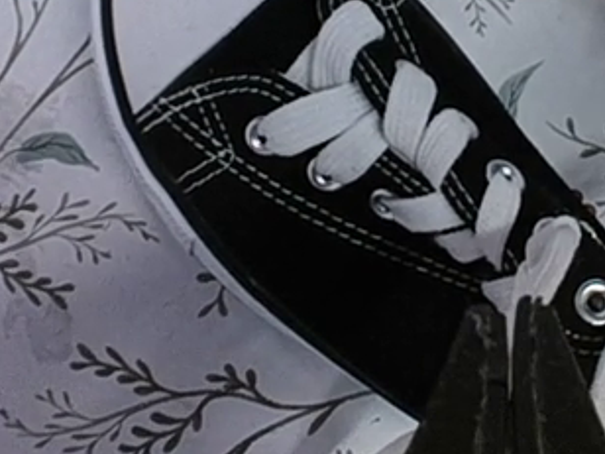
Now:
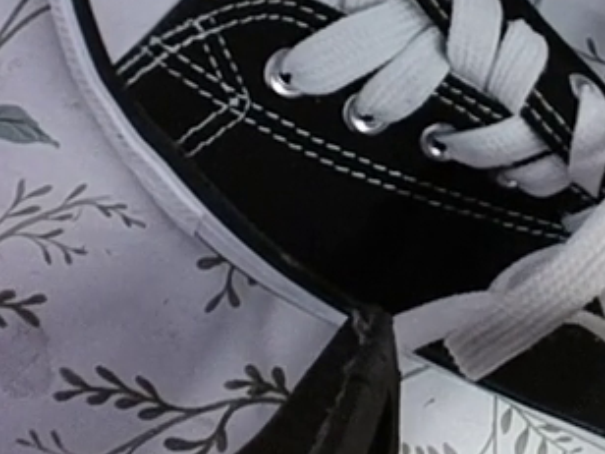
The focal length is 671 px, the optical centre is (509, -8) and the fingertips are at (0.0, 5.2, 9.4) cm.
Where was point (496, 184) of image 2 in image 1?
[433, 245]
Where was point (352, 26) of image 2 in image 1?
[313, 103]
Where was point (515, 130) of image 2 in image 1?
[439, 203]
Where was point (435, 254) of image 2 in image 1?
[377, 296]
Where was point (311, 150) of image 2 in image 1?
[280, 198]
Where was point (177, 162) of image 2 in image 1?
[177, 195]
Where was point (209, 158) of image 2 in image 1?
[200, 195]
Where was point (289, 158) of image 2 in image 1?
[263, 203]
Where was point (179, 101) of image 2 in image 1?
[180, 149]
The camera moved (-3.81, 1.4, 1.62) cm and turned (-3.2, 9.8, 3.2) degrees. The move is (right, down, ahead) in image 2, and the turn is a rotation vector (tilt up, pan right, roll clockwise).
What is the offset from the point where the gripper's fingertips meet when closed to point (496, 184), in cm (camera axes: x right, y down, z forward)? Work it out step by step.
In image 1: (433, 245)
Lens distortion: large, but it has little effect on this depth
Without the rotation = (433, 245) rotated by (3.2, -9.8, -3.2) degrees = (330, 218)
Shift in x = 330 − 496 = -166 px
Pixels from centre = 330 − 509 = -179 px
Depth = (focal length × move right − pixels from centre × move ahead) / shift = (671 × (-3.81) − (-179) × 1.62) / (-166) = (-2556.51 − (-289.98)) / (-166) = -2266.53 / (-166) = 13.7 cm
Right of the camera = (x − centre x) × depth / focal length = (496 − 509) × 13.7 / 671 = -0.3 cm
Down from the camera = (y − centre y) × depth / focal length = (184 − (-8)) × 13.7 / 671 = 3.9 cm
Offset = (right, down, depth) − fingertips = (-0.3, 3.9, 13.7) − (0.0, 5.2, 9.4) = (-0.3, -1.3, 4.3) cm
Between the fingers? no
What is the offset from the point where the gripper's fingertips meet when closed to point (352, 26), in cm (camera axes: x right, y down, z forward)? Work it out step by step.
In image 1: (313, 103)
Lens distortion: small
Without the rotation = (313, 103) rotated by (3.2, -9.8, -3.2) degrees = (189, 86)
Shift in x = 189 − 352 = -163 px
Pixels from centre = 189 − 509 = -320 px
Depth = (focal length × move right − pixels from centre × move ahead) / shift = (671 × (-3.81) − (-320) × 1.62) / (-163) = (-2556.51 − (-518.4)) / (-163) = -2038.11 / (-163) = 12.5 cm
Right of the camera = (x − centre x) × depth / focal length = (352 − 509) × 12.5 / 671 = -2.9 cm
Down from the camera = (y − centre y) × depth / focal length = (26 − (-8)) × 12.5 / 671 = 0.6 cm
Offset = (right, down, depth) − fingertips = (-2.9, 0.6, 12.5) − (0.0, 5.2, 9.4) = (-2.9, -4.6, 3.1) cm
Between the fingers? no
